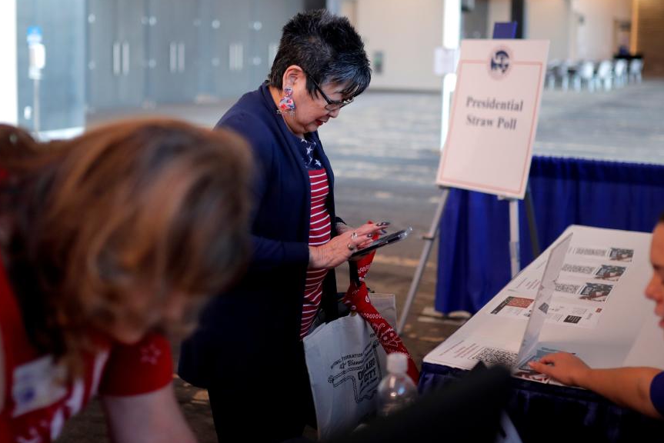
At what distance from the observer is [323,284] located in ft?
7.69

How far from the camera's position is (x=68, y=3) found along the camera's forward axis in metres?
11.4

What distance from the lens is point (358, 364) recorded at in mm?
2177

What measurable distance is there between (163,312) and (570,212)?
12.7ft

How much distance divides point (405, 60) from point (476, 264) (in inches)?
834

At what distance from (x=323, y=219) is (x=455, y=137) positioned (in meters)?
2.06

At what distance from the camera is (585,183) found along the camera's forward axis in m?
4.43

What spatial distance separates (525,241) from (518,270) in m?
0.65

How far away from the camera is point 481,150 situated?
4.09 metres

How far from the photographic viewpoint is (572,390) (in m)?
1.80

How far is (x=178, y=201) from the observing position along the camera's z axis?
0.83m

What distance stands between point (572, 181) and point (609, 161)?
0.68ft

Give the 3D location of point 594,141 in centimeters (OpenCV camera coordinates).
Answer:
(371, -114, 1245)

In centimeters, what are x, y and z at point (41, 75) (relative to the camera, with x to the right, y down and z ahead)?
(-363, -182, 1108)

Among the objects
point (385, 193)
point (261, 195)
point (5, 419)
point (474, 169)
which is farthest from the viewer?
point (385, 193)

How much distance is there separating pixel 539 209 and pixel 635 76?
91.5 ft

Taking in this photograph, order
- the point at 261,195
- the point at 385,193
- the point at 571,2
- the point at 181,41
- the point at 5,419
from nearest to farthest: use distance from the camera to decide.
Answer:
1. the point at 5,419
2. the point at 261,195
3. the point at 385,193
4. the point at 181,41
5. the point at 571,2

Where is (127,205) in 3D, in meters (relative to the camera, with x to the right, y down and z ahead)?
(-0.19, -0.01, 0.82)

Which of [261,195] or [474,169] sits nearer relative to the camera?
[261,195]

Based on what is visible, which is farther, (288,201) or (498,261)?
(498,261)

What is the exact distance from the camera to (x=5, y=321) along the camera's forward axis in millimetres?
879

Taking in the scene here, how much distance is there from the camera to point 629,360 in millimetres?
2003

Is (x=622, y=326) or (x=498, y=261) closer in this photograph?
(x=622, y=326)
